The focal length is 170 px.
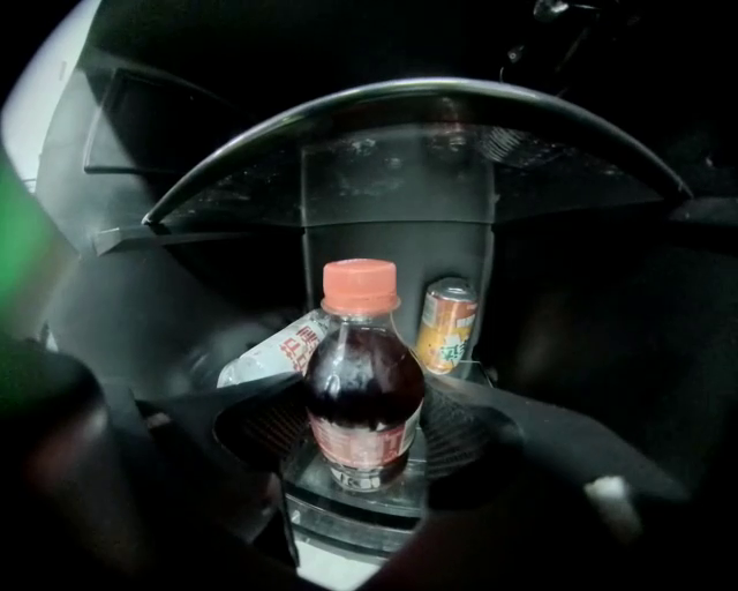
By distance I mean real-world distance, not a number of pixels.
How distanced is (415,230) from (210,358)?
10.68 inches

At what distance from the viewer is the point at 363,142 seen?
0.19 m

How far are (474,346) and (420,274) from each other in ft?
0.44

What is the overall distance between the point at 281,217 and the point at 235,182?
0.08 m

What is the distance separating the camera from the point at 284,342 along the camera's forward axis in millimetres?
187

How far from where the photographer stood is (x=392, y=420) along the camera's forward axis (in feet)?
0.21

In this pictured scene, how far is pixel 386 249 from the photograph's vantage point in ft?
0.75

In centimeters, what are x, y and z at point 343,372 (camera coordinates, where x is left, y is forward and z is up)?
(0.9, 6.6, -3.3)

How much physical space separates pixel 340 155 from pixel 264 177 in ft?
0.34

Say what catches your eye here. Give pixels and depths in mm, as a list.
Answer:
- fridge [392,219]: 213 mm

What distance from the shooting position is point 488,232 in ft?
0.60

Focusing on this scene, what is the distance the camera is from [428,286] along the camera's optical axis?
22.5 cm

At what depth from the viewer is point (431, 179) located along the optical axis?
7.20 inches

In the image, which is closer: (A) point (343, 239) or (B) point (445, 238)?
(B) point (445, 238)

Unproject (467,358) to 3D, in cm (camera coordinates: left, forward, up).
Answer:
(-14.7, 22.0, -9.9)

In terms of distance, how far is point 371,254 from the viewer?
236 millimetres

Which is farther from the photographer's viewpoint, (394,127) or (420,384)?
(394,127)

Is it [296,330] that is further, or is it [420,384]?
[296,330]
